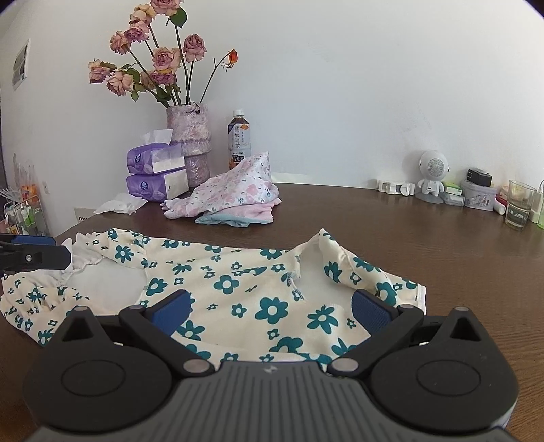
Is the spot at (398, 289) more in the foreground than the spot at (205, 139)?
Yes.
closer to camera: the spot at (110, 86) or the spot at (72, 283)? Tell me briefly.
Going with the spot at (72, 283).
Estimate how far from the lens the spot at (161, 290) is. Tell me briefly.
About 27.0 centimetres.
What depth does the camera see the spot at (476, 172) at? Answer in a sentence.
It's 51.7 centimetres away.
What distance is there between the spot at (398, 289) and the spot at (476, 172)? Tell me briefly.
Roughly 54.5 centimetres.
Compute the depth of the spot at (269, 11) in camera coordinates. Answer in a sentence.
The spot at (269, 11) sits about 52.4 centimetres away.
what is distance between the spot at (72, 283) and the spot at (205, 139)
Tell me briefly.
roughly 53.0 centimetres
